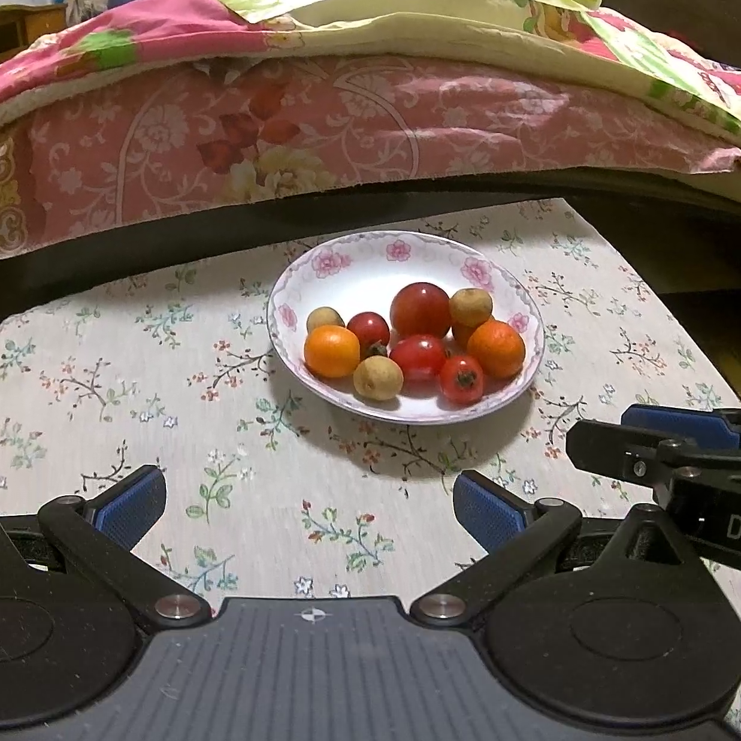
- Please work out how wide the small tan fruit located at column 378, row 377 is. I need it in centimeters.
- 2.8 cm.
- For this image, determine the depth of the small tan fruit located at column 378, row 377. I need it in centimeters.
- 25.1 cm.
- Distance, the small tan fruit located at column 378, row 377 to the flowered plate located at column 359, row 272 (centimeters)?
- 12.2 cm.
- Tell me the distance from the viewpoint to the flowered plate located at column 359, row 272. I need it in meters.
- 0.343 m.
